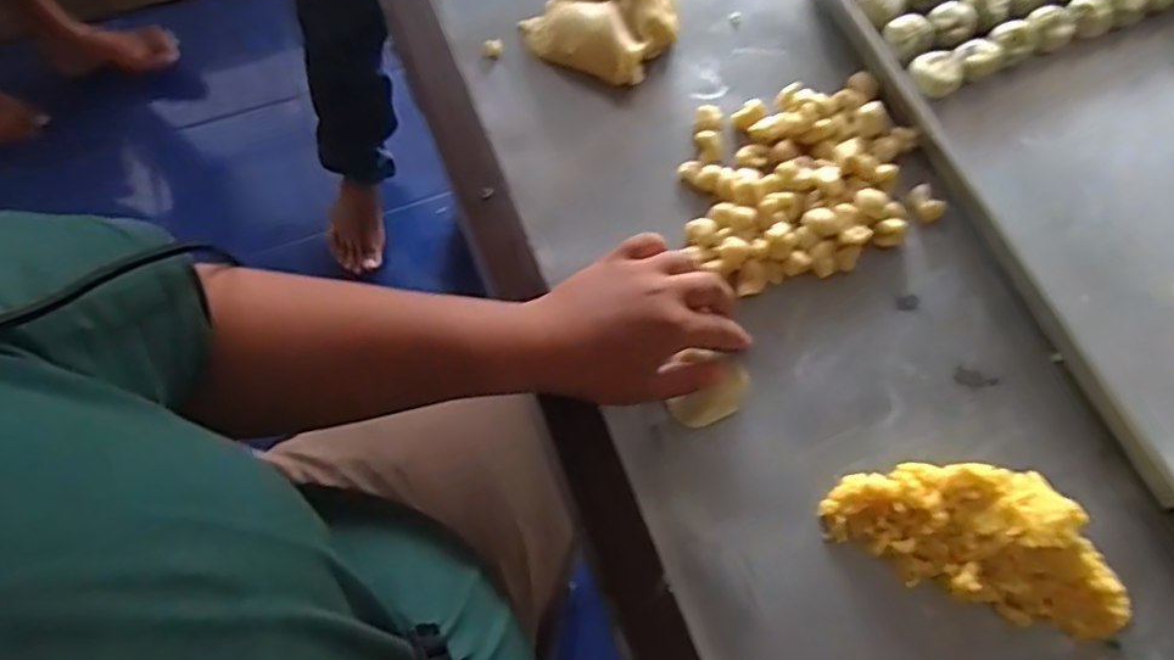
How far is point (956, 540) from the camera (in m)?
0.445
